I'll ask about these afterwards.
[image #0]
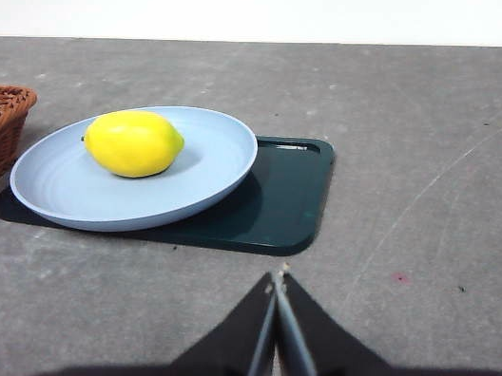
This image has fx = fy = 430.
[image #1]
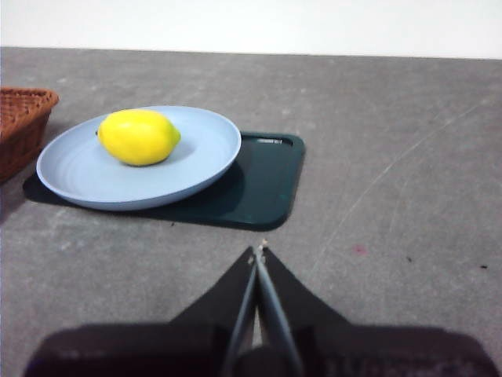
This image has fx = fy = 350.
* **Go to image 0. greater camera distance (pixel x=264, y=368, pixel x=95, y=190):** pixel x=95, y=190
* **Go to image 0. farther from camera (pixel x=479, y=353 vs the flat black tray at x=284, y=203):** the flat black tray at x=284, y=203
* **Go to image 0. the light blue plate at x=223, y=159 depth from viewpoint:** 390 mm
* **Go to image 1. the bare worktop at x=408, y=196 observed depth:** 332 mm
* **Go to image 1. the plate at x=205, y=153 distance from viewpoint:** 386 mm
